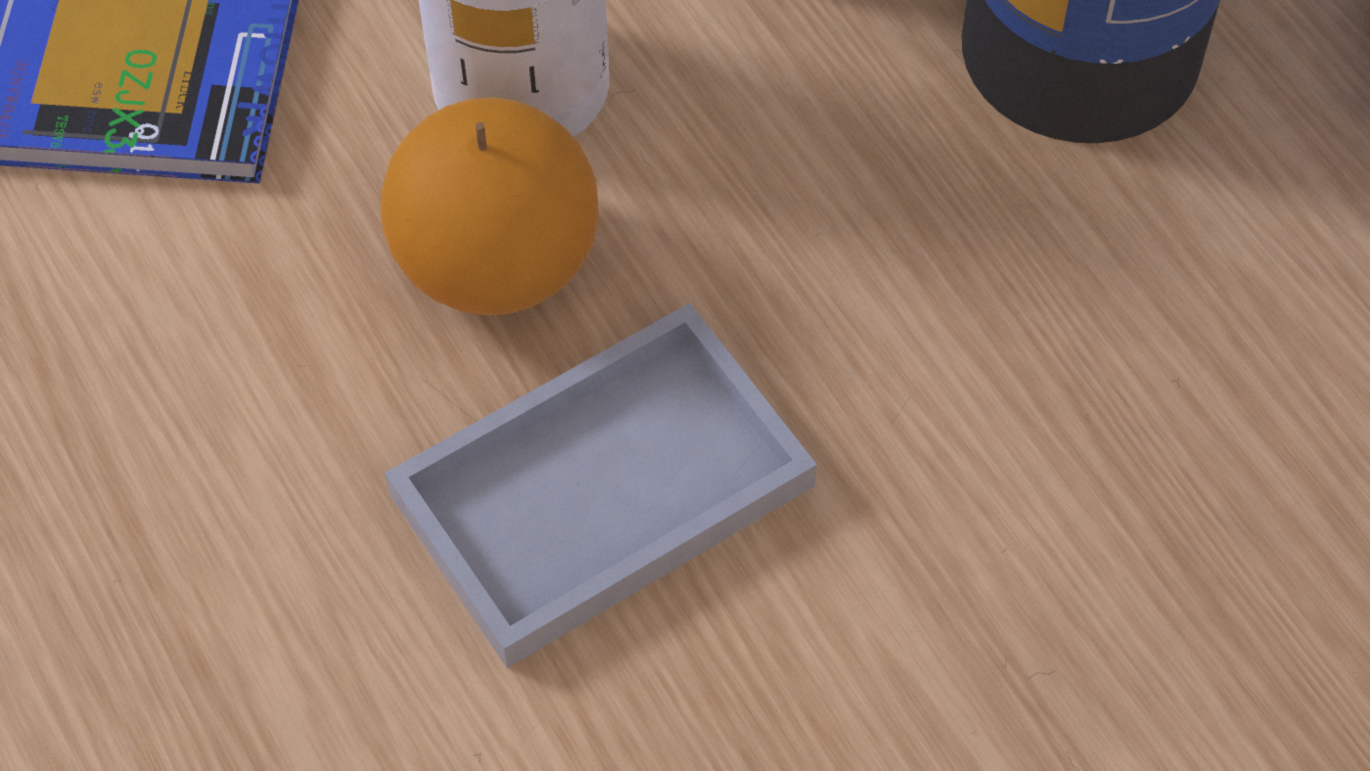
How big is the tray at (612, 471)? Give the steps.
True size: about 10.4 cm
Opposite edges: (442, 572), (756, 387)
Size in the image = sqrt((756 - 442)^2 + (572 - 387)^2) = 364 px
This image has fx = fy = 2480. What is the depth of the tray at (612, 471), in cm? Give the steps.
Depth = focal length * true size / size in the image = 2480 * 10.4 / 364 = 70.9 cm
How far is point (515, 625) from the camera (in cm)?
67.1
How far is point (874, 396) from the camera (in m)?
0.722
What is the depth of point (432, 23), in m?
0.731
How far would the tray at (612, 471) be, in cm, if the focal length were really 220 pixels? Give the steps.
Depth = focal length * true size / size in the image = 220 * 10.4 / 364 = 6.3 cm
